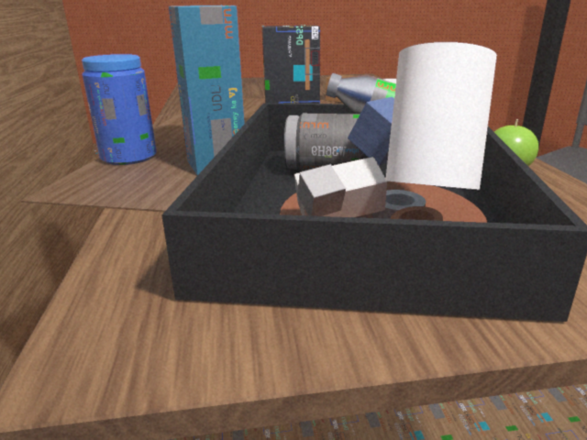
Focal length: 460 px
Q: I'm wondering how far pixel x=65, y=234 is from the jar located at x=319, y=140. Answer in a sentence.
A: Measured in 3D, the distance from the jar located at x=319, y=140 to pixel x=65, y=234 is 86.7 centimeters.
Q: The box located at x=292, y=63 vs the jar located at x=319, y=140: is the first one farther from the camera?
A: Yep
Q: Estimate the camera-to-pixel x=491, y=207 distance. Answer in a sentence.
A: In this image, the depth of pixel x=491, y=207 is roughly 50.5 centimeters.
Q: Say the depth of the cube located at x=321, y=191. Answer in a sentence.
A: Looking through the camera, the cube located at x=321, y=191 is about 38.6 centimeters away.
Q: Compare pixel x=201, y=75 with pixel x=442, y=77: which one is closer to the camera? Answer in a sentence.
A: In the depth comparison of pixel x=201, y=75 and pixel x=442, y=77, the closer one is pixel x=442, y=77.
